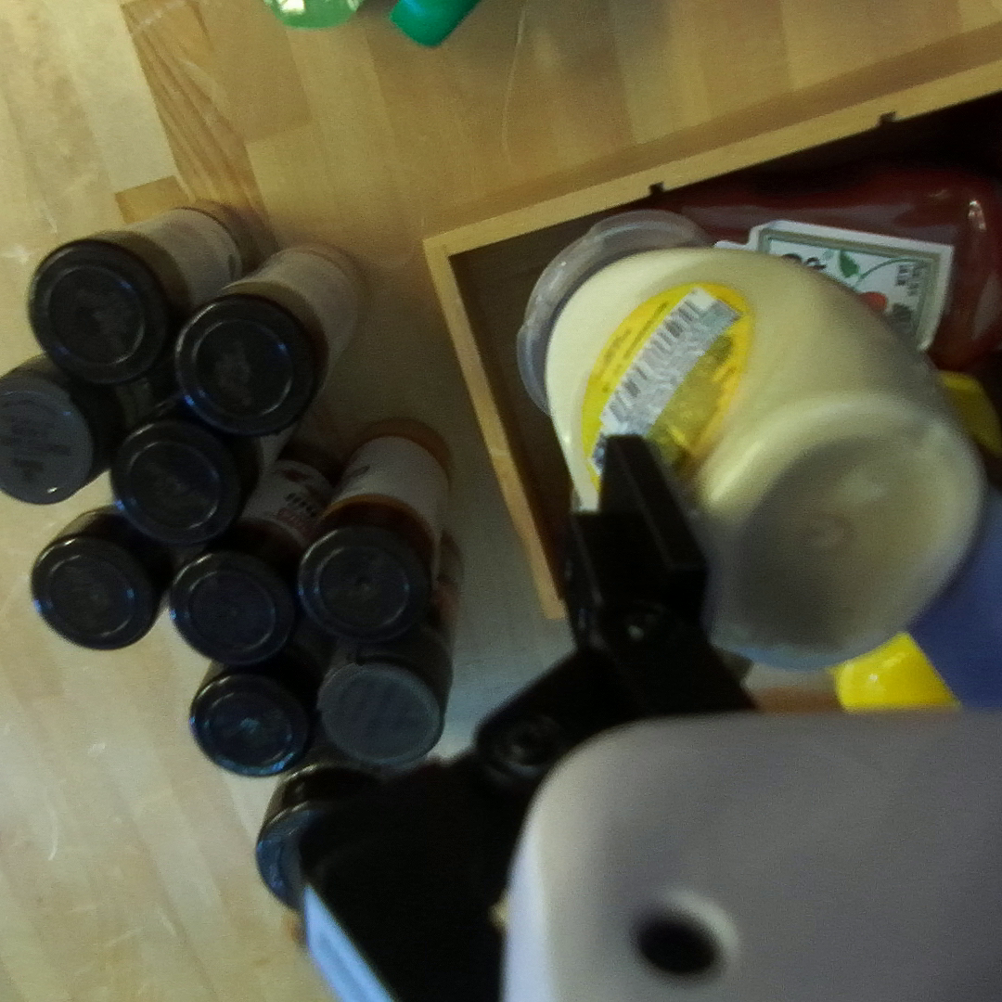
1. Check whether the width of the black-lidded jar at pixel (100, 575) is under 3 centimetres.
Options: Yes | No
No
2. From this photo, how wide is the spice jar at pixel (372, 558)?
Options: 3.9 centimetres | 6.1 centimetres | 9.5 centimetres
3.9 centimetres
